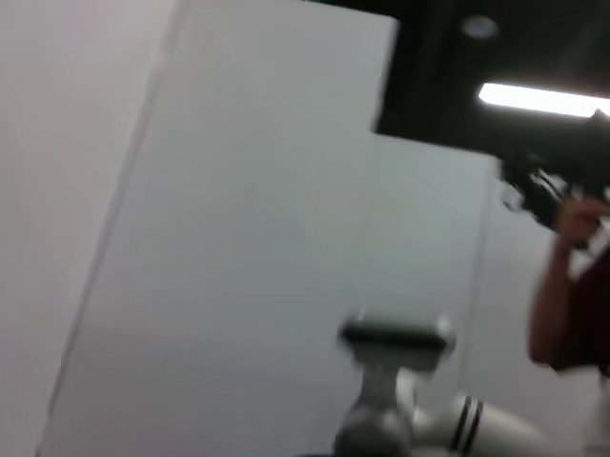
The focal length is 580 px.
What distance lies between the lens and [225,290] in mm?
907

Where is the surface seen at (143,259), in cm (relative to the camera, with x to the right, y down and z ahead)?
(-24.0, 4.4, 90.2)

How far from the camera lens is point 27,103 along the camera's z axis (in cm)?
65.4

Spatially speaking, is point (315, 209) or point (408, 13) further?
point (408, 13)

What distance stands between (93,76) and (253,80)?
0.305 metres

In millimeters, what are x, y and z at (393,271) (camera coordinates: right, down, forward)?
(166, 72, 1017)

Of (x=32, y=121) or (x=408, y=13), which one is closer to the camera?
(x=32, y=121)

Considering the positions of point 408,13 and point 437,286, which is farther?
point 408,13

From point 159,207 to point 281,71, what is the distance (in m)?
0.324

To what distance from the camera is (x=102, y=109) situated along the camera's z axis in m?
0.822

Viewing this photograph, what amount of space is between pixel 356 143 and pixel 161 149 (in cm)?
32.9

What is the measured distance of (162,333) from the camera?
2.875 ft

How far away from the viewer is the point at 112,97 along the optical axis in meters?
0.847

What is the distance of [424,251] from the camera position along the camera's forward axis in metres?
1.044

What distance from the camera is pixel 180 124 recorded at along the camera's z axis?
0.971 meters

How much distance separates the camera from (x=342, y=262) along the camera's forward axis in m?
0.940

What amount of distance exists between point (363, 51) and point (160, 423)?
71.2 cm

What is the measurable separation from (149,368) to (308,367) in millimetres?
236

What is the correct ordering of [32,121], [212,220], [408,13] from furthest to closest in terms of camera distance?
[408,13] → [212,220] → [32,121]

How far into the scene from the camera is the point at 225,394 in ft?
2.830

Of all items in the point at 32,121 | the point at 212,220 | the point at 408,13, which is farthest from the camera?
the point at 408,13

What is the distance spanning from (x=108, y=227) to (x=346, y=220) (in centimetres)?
38.0

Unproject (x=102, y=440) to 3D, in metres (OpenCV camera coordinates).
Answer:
(-0.275, 0.294, 0.823)
